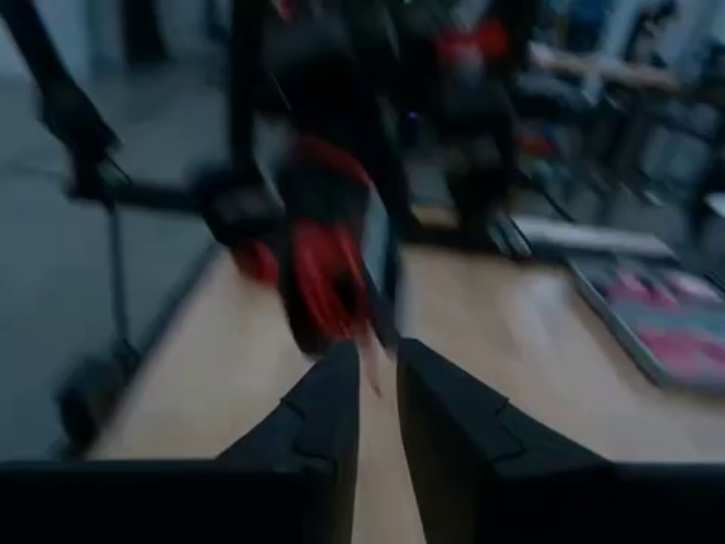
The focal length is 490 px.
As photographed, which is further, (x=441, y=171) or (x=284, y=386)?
(x=284, y=386)

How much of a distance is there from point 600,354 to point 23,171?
10.406 feet

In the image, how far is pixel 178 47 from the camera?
16.329 feet

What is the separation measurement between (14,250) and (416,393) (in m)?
2.41

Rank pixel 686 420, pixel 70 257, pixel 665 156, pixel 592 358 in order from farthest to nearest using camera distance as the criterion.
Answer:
pixel 665 156
pixel 70 257
pixel 592 358
pixel 686 420

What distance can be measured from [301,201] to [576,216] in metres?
3.06

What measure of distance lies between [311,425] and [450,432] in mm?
20

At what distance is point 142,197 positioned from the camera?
29.33 inches

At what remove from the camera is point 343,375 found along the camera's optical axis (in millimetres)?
82

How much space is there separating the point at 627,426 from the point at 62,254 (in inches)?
85.54

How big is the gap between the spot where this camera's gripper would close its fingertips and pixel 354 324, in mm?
81

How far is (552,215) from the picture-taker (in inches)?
120.04

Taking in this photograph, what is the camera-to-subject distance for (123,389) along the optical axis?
39.6cm

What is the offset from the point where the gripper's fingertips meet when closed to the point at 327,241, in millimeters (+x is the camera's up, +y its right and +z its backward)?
(31, -17, -82)

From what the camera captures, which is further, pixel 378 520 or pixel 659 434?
pixel 659 434

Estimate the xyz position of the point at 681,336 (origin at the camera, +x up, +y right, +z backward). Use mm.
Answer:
(-76, 374, -596)

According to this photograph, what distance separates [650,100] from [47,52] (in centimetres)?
272.6

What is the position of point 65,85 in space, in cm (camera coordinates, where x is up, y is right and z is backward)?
(26.2, -41.8, -65.8)

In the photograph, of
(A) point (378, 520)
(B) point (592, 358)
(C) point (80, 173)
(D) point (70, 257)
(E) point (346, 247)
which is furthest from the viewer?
(D) point (70, 257)

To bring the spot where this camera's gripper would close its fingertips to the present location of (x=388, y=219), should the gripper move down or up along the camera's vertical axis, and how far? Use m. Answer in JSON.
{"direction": "up", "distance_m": 0.048}

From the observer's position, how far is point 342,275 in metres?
0.18

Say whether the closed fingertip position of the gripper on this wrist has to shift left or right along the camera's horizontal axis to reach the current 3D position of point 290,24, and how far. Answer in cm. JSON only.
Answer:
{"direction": "left", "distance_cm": 4.2}

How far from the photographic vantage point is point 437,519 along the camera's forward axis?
78mm

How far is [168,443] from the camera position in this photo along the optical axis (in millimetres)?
371

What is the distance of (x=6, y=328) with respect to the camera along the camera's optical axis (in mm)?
1546

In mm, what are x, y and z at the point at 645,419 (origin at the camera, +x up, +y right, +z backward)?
(-142, 272, -487)
